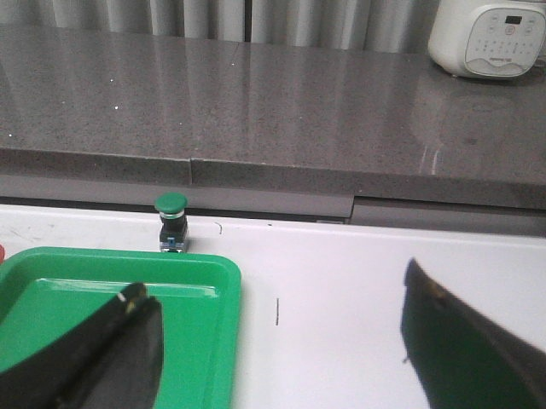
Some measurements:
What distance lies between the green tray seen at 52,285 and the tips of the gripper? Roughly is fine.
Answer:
18 inches
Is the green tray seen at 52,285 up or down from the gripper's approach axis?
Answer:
down
